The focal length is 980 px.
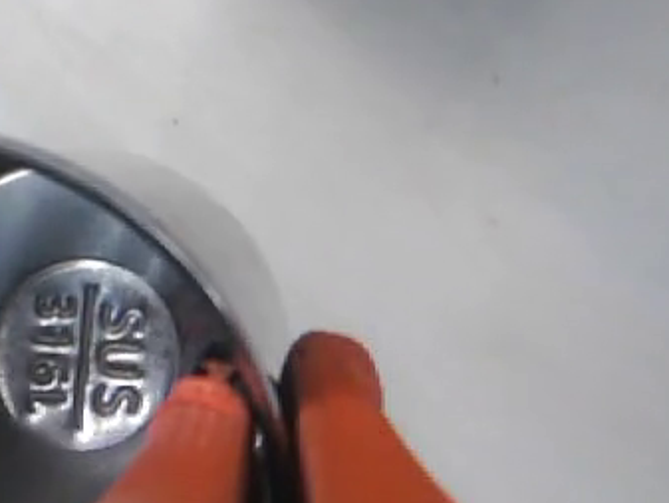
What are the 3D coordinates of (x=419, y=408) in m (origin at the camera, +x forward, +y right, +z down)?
(0.298, 0.025, 0.046)

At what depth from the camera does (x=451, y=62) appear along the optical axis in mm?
259

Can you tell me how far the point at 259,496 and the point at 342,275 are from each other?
19.9 centimetres

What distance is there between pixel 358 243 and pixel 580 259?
6.7 cm

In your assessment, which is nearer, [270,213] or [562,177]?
[562,177]

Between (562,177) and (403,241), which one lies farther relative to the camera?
(403,241)

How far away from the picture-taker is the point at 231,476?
0.09 meters

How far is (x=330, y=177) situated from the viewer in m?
0.29

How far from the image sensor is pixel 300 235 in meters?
0.30

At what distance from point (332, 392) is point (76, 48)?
26.9cm

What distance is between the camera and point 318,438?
0.09 m

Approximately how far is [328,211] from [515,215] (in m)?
0.06

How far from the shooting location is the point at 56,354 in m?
0.16

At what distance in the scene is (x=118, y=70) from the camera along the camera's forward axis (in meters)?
0.33

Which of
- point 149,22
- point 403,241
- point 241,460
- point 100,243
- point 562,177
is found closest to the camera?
point 241,460

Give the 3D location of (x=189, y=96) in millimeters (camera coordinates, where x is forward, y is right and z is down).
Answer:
(315, -47, -51)

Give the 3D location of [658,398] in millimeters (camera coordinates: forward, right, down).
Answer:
(254, 80, 36)

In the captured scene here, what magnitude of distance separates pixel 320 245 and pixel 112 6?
110 mm

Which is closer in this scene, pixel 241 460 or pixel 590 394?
pixel 241 460

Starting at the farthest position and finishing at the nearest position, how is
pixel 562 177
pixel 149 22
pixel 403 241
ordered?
pixel 149 22 > pixel 403 241 > pixel 562 177

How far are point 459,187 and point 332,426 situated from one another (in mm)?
180

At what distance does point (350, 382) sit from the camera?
0.10m

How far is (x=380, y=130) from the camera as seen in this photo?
0.28 metres
